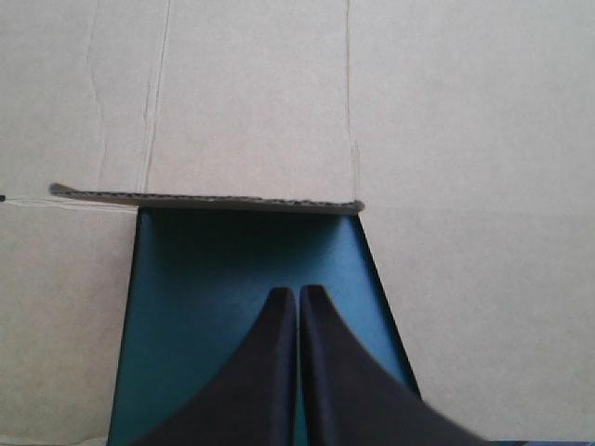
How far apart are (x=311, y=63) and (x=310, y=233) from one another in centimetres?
9.8

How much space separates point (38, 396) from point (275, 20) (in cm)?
21.8

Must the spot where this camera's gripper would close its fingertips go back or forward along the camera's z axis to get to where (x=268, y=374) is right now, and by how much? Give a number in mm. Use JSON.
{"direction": "back", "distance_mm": 43}

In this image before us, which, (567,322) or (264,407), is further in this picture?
(567,322)

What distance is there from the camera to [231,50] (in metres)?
0.253

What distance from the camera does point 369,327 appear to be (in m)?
0.215

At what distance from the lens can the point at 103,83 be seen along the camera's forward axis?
0.241 metres

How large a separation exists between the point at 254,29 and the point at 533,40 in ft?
0.529

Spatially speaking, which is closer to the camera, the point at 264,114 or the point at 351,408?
the point at 351,408

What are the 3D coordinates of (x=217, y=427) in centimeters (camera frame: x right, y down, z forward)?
(-1.0, 3.1, 6.2)

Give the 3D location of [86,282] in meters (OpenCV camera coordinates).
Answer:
(-0.094, 0.038, 0.211)

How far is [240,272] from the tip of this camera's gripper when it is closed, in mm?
94

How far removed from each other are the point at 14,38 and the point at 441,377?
273 millimetres

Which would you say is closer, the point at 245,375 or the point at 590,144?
the point at 245,375

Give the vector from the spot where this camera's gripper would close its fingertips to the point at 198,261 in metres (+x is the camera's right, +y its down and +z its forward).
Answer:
(-0.045, -0.003, 0.090)

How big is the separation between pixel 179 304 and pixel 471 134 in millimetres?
173

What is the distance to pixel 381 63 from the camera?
25.7cm

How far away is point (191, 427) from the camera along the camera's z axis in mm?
62

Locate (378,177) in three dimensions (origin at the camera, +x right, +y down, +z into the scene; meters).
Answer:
(0.044, -0.011, 0.237)

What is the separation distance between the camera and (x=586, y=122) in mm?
256

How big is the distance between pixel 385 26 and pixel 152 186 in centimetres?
15.8

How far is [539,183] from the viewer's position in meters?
0.243

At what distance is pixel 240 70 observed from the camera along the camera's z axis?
0.819 feet

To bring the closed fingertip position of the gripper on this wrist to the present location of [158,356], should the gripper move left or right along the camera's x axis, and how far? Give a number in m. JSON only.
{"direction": "left", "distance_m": 0.061}

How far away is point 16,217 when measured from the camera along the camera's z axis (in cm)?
21.7
